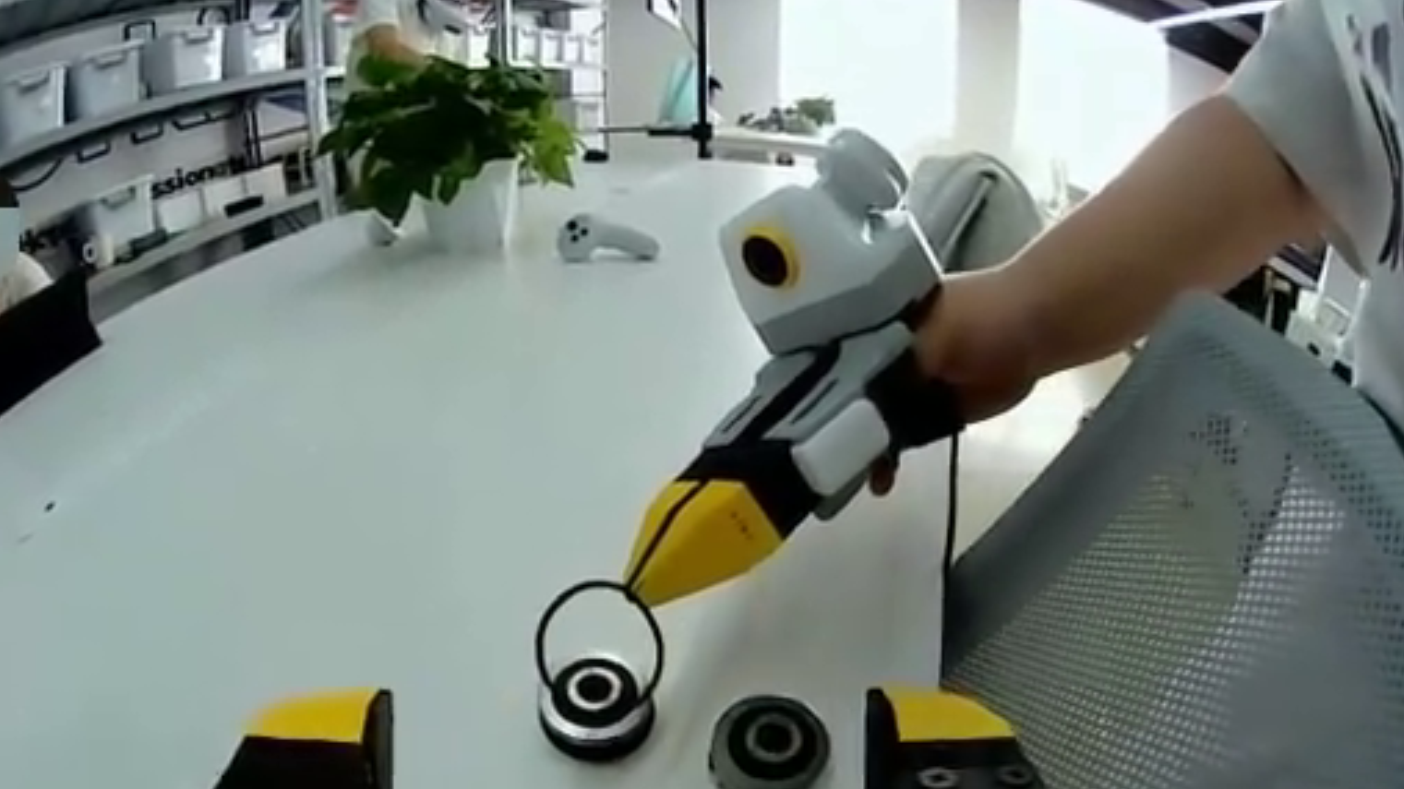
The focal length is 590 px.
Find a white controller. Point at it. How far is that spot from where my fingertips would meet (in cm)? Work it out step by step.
Where the fingertips would meet: at (671, 705), depth ~ 11.6 cm
White controller: at (585, 233), depth ~ 70.8 cm
Ahead = object depth - fingertip depth = 70.8 - 11.6 = 59.2 cm
Right of the fingertips ~ -9.1 cm
Down from the fingertips ~ -30.8 cm
Total distance = sqrt(ahead**2 + right**2 + down**2) = sqrt(59.2**2 + (-9.1)**2 + (-30.8)**2) = 67.4 cm
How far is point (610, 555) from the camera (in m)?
0.286
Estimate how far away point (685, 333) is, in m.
0.516
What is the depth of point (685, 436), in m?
0.377
